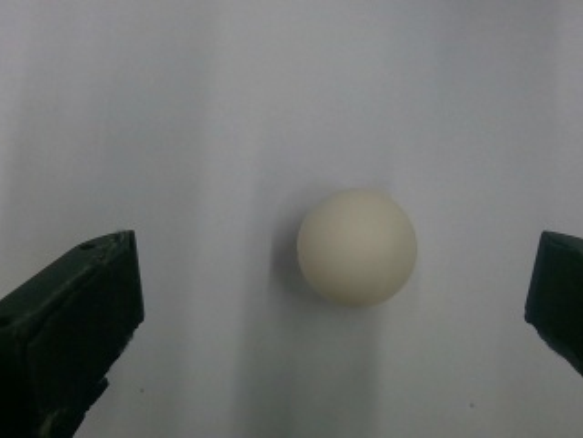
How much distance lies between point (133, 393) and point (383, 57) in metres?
0.171

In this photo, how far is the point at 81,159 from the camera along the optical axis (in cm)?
16.6

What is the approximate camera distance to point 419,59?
16.7cm

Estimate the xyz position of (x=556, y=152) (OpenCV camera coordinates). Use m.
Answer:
(0.111, -0.028, 0.162)

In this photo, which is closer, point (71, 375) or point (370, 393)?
point (71, 375)

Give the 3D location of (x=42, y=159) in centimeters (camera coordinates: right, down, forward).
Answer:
(-10.4, -2.5, 16.6)

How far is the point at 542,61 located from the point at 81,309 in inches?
7.53

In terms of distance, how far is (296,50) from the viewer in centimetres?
16.8

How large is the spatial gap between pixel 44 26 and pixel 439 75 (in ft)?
0.560

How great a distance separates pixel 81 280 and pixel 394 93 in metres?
0.140

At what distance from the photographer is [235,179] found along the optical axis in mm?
164

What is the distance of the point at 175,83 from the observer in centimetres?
16.8

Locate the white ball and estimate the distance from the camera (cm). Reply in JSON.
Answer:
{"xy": [357, 247], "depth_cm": 12.1}

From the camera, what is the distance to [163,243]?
0.162 meters

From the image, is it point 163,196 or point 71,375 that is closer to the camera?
point 71,375

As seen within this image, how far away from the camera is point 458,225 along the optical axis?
6.31 inches

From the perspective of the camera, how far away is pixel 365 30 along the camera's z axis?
0.552 feet

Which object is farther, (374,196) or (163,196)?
(163,196)
